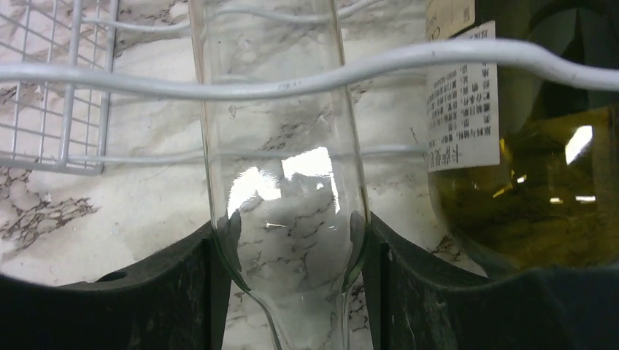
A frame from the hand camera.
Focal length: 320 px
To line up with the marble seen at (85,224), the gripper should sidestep left.
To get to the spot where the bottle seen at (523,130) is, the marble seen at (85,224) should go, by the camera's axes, 0.203 m right, 0.043 m up and 0.105 m back.
